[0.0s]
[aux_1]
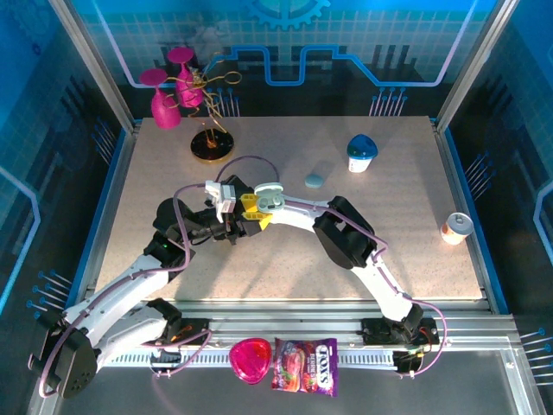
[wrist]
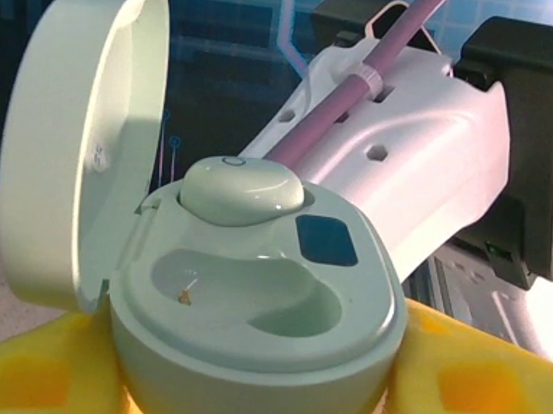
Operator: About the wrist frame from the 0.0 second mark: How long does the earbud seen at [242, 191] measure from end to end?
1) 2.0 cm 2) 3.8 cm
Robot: 1
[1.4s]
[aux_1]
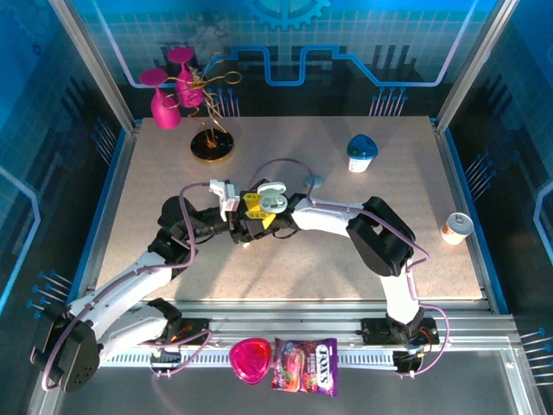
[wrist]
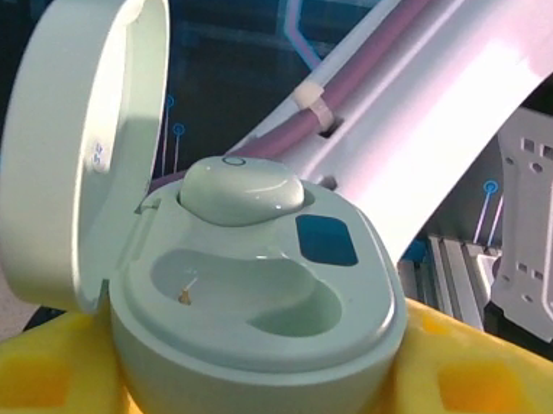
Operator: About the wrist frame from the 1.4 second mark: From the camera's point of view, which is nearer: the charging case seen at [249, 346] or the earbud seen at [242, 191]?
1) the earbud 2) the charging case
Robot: 2
